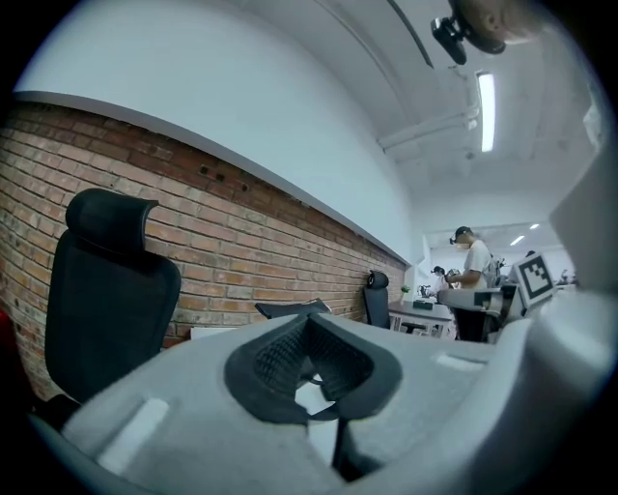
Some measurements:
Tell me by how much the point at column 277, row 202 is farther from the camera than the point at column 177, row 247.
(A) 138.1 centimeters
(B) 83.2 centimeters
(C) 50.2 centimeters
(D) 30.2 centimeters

D

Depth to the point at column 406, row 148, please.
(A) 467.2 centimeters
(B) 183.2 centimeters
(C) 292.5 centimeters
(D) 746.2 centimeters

B

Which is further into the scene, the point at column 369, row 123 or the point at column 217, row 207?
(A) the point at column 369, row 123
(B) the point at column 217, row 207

A

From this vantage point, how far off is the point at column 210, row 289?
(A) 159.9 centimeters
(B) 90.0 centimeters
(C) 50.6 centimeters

C

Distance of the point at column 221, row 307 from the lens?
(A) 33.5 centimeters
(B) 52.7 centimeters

B

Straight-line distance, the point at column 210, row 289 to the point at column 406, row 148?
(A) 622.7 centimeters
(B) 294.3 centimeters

B

